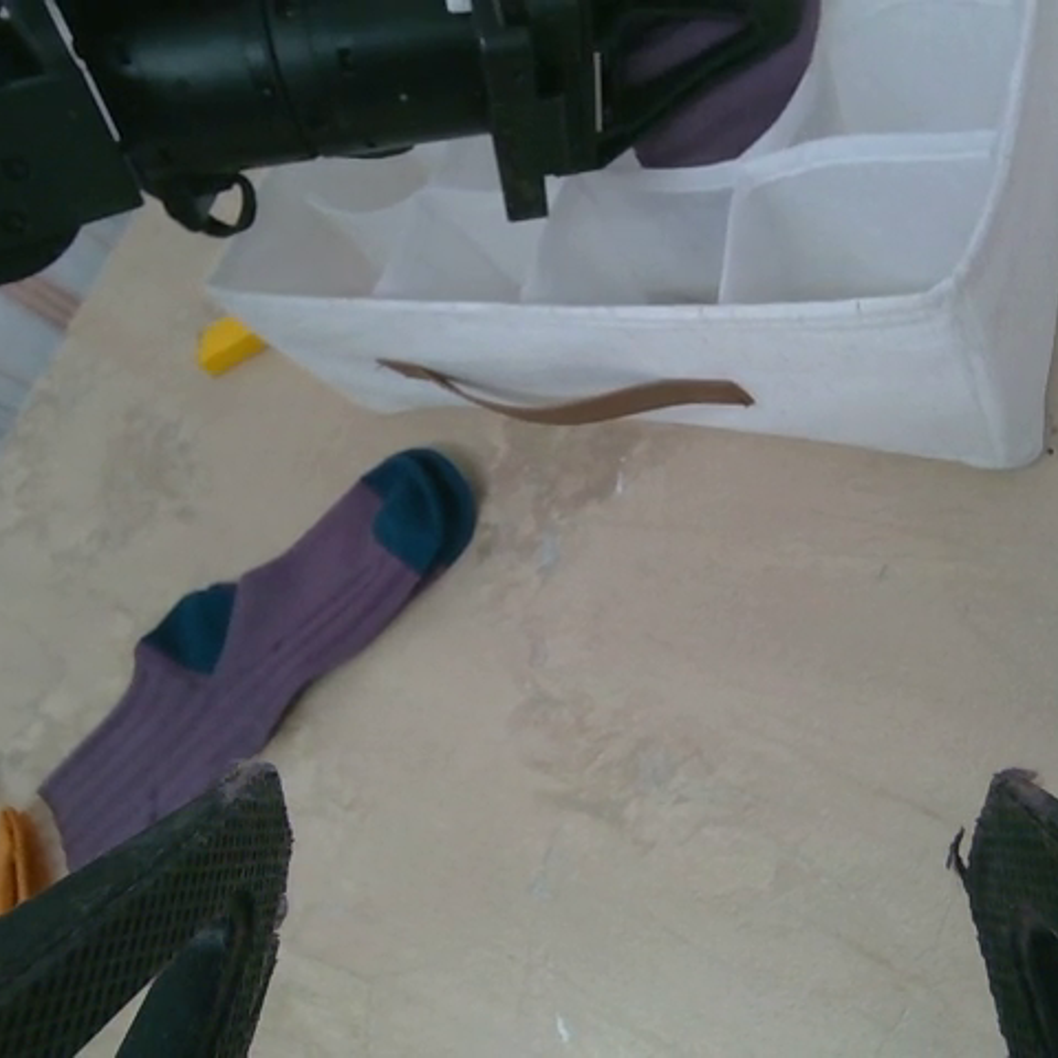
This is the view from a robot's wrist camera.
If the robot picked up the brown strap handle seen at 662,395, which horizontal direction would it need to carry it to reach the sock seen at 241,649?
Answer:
left
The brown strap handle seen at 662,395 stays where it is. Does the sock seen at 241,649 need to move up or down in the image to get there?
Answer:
up
